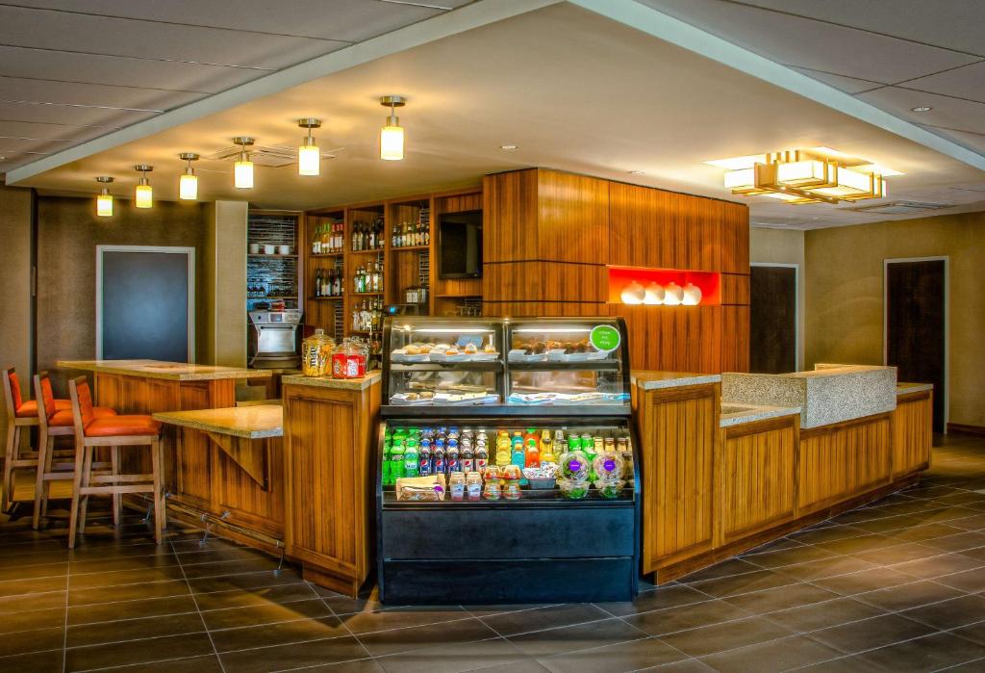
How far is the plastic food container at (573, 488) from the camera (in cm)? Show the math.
Edge pixels: (558, 485), (588, 488)
True size ≈ 16.3 cm
Apparent size = √((588 - 558)² + (488 - 485)²) = 30 px
Focal length ≈ 820 px
Distance from the camera = focal length · true size / apparent size = 820 · 16.3 / 30 = 445.5 cm
